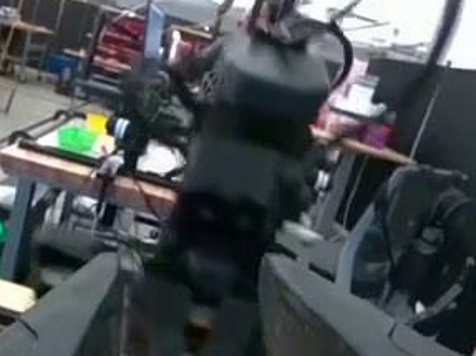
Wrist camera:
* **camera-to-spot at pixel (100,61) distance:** 3.44 m.
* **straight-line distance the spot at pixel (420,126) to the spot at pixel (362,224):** 2.01 m.
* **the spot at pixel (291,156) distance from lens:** 0.28 m.
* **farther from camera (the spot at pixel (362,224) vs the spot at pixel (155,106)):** The spot at pixel (362,224).
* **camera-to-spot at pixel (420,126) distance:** 4.08 m.
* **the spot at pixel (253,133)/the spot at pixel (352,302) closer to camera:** The spot at pixel (352,302).
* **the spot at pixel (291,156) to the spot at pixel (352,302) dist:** 0.19 m.
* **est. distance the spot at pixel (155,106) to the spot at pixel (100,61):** 1.76 m.
